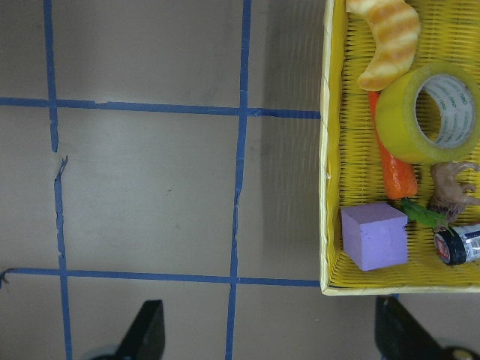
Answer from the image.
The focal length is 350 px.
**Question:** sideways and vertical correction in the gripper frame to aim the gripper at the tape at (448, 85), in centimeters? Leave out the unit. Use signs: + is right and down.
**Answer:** [22.1, -14.1]

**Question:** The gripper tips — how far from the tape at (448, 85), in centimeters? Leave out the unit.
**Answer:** 36.4

